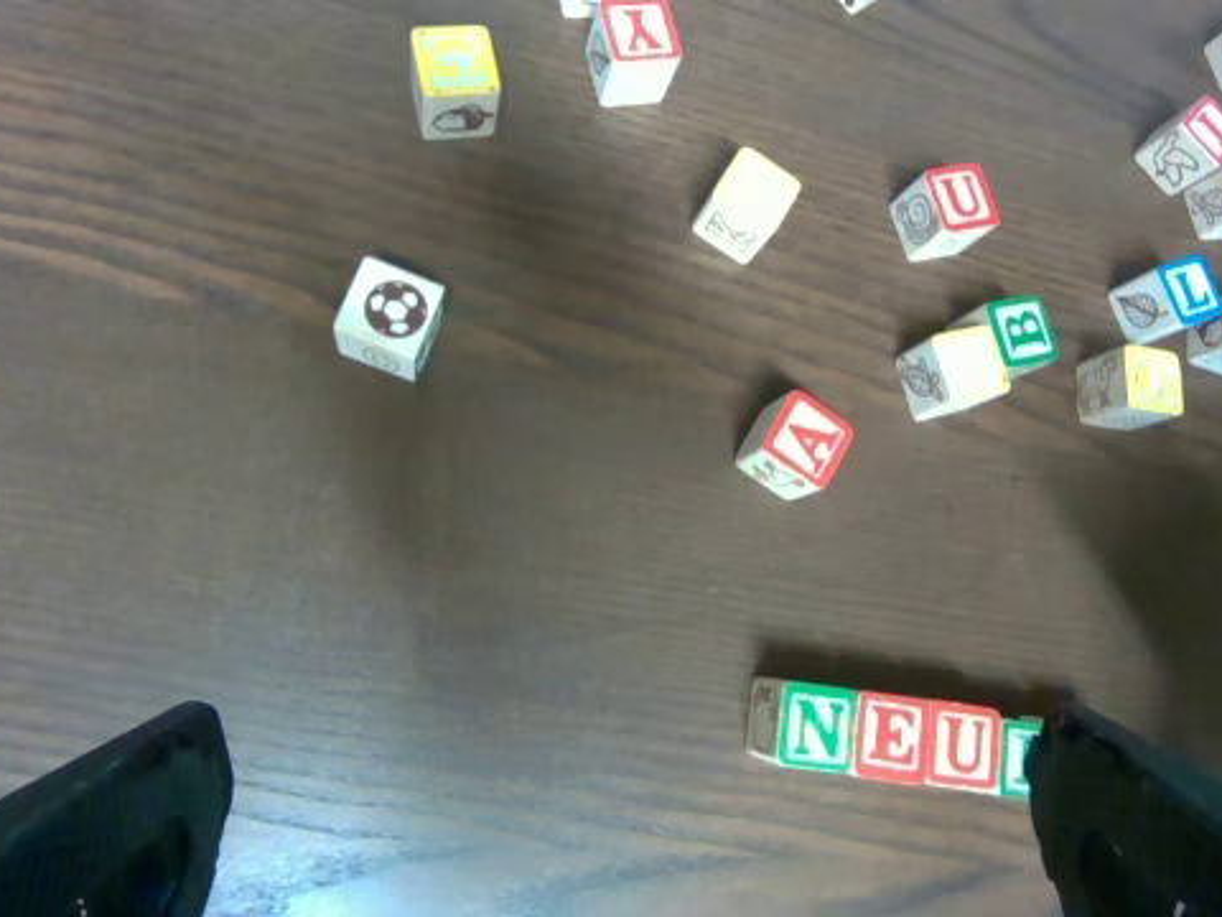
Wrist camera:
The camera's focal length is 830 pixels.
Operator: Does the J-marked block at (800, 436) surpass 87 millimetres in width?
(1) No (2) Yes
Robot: (1)
